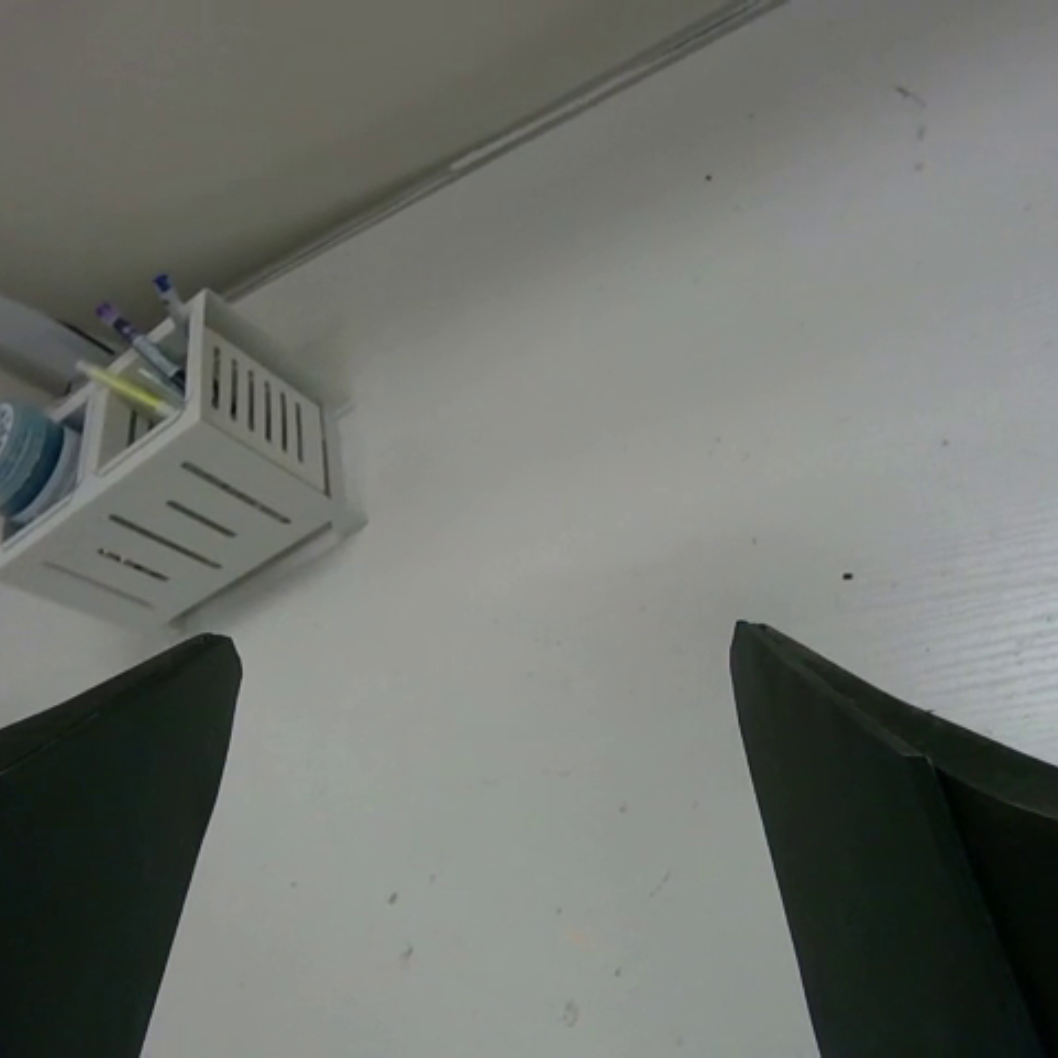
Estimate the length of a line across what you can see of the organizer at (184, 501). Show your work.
Real size: about 21.6 cm
Opposite edges: (41, 594), (318, 380)
Apparent size = sqrt((318 - 41)^2 + (594 - 380)^2) = 350 px
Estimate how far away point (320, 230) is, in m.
0.763
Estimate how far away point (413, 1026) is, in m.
0.385
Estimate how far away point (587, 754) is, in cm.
39.3
